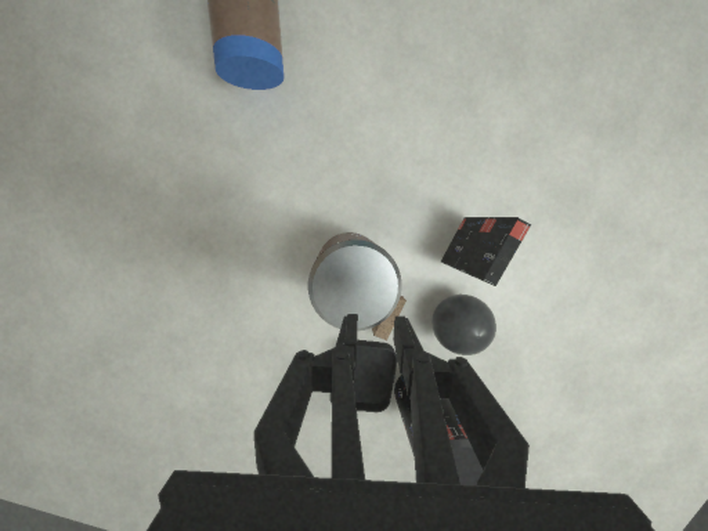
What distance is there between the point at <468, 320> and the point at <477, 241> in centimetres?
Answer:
7.9 centimeters
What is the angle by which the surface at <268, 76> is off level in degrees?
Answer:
90°
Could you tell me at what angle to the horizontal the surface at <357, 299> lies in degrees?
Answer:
0°
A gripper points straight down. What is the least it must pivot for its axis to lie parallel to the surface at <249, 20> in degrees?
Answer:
70°
